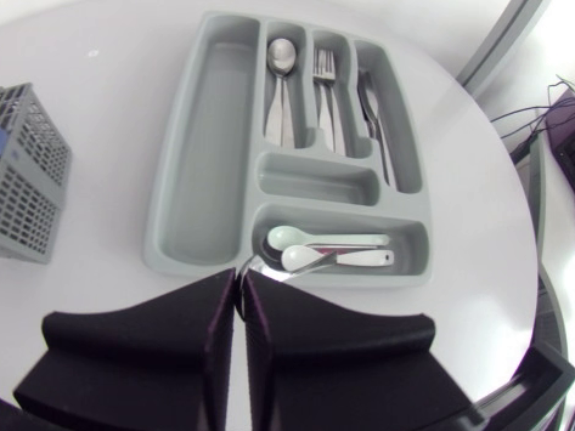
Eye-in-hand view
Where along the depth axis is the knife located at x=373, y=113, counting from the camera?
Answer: 14.4 inches
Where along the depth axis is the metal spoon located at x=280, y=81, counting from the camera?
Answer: 13.5 inches
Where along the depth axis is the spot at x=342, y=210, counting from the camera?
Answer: 10.0 inches
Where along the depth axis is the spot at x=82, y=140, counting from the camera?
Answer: 10.2 inches
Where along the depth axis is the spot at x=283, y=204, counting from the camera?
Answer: 9.6 inches
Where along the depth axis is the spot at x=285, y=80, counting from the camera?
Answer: 13.7 inches
